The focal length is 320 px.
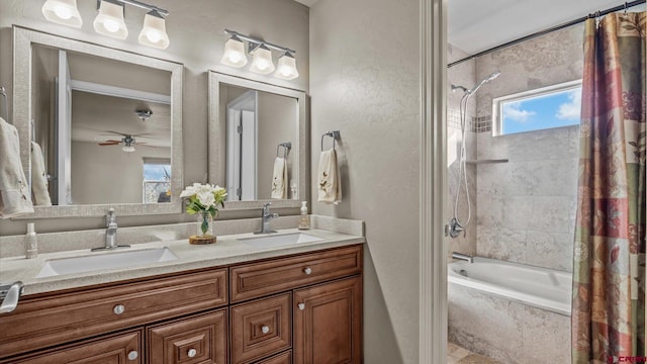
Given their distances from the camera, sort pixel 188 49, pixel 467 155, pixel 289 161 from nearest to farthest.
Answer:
pixel 188 49
pixel 289 161
pixel 467 155

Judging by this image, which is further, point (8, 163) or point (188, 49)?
point (188, 49)

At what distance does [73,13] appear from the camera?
4.80ft

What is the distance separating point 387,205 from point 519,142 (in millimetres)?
1891

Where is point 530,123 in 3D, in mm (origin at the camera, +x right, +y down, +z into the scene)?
(1886, -530, 2881)

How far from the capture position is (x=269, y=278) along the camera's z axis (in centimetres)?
152

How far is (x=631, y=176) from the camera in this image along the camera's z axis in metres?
1.36

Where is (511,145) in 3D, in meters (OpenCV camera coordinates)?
(1.76, -0.35, 2.96)

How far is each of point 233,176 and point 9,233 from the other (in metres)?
1.05

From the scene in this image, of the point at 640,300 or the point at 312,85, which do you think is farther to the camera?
the point at 312,85

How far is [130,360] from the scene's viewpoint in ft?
3.86

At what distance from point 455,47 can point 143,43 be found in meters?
2.59

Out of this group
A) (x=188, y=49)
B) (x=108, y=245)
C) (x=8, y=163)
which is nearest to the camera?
(x=8, y=163)

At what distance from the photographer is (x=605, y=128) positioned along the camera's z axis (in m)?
1.45

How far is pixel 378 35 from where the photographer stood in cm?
183

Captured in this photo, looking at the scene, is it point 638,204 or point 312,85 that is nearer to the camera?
point 638,204

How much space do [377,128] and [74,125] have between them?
156 cm

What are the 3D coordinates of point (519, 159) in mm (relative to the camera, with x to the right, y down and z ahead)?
(1795, -209, 2898)

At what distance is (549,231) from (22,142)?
3581 mm

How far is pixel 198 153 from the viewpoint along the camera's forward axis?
1891 mm

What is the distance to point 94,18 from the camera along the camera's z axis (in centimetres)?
158

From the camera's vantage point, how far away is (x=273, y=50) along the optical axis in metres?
2.20

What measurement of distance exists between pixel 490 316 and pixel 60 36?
293 centimetres
